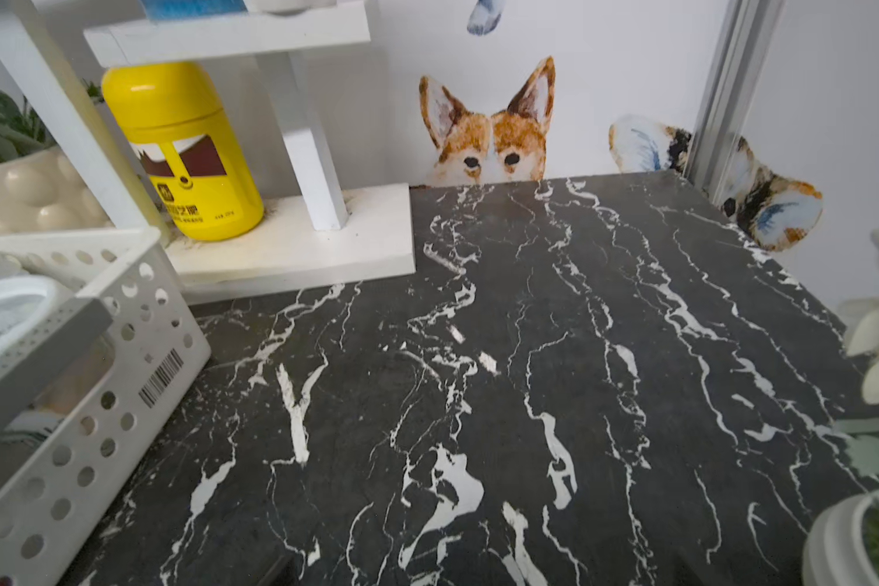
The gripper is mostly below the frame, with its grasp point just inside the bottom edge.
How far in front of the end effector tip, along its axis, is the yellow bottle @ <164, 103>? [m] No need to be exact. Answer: 0.26 m
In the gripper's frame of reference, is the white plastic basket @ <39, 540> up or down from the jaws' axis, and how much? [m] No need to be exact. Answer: down: 0.05 m
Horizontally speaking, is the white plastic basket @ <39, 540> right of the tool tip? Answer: no
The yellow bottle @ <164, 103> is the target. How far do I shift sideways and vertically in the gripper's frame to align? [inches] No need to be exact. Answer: left: 9 in, up: 4 in
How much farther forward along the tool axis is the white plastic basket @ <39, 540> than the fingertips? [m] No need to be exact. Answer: 0.05 m
